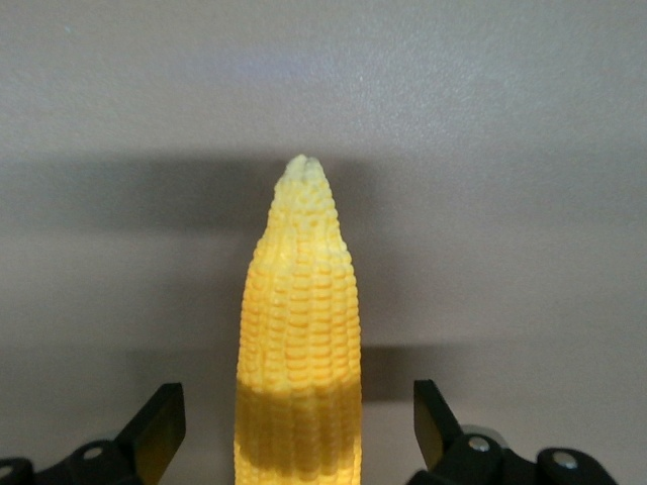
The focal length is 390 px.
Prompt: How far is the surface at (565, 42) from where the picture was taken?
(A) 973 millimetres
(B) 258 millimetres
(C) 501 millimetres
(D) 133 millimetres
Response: (D) 133 millimetres

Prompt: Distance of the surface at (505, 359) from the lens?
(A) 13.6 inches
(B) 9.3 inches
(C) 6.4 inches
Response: (C) 6.4 inches

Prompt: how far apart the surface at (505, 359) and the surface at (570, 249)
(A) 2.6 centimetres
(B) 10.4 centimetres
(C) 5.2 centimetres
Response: (C) 5.2 centimetres

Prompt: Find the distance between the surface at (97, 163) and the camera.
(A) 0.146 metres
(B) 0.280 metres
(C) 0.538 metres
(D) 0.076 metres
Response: (A) 0.146 metres

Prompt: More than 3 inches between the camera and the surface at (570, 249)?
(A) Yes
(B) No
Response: (A) Yes

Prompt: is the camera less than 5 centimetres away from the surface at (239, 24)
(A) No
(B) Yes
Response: (A) No

